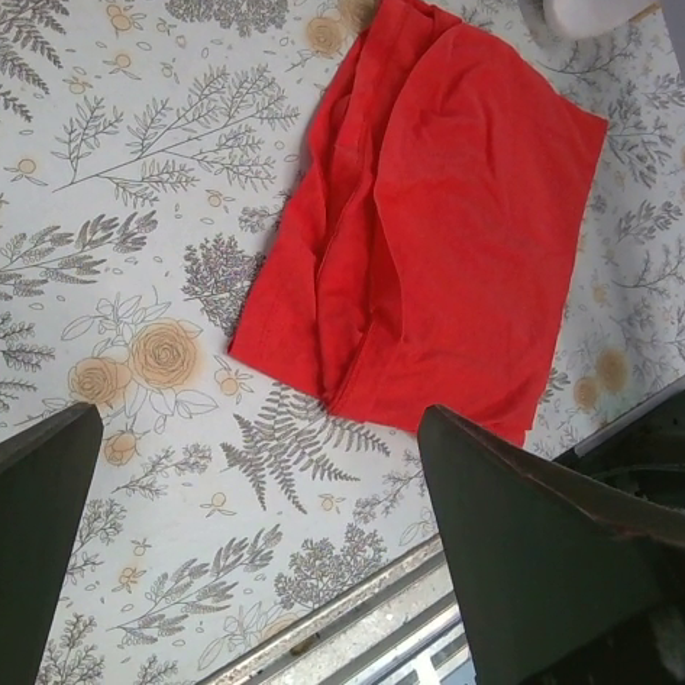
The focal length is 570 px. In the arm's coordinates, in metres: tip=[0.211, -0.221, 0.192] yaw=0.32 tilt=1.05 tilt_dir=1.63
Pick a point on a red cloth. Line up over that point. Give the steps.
Red cloth: at (410, 287)
Spot straight below the gripper: (124, 413)
Gap right in the picture ≈ 0.178 m
Gap up in the picture ≈ 0.083 m
Picture right, in the arm's axes = (cos(yaw), sin(yaw)) = (cos(0.32), sin(0.32)) = (0.949, 0.315)
Picture up, in the arm's axes = (-sin(yaw), cos(yaw)) = (-0.315, 0.949)
Move = gap right · picture right + gap up · picture up = 0.178 · (0.949, 0.315) + 0.083 · (-0.315, 0.949) = (0.143, 0.135) m
Goal = tip + move = (0.211, -0.221) + (0.143, 0.135) = (0.354, -0.086) m
Length of the move = √(0.143² + 0.135²) = 0.197 m
Lined up already (within 0.02 m)? 0.197 ≥ 0.02, so no
